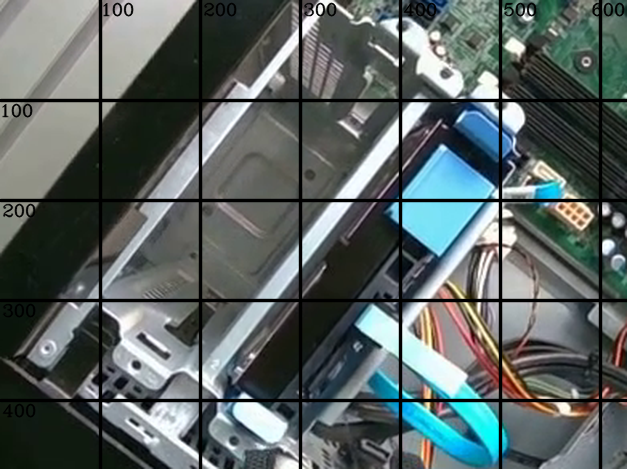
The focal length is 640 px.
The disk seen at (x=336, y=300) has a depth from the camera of 18.7 cm.
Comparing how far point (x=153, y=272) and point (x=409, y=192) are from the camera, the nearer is point (x=409, y=192).
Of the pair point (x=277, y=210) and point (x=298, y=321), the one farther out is point (x=277, y=210).
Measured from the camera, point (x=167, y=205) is 17.1 cm away.
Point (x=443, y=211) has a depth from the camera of 18.4 cm.
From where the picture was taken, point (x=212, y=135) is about 17.1 cm away.
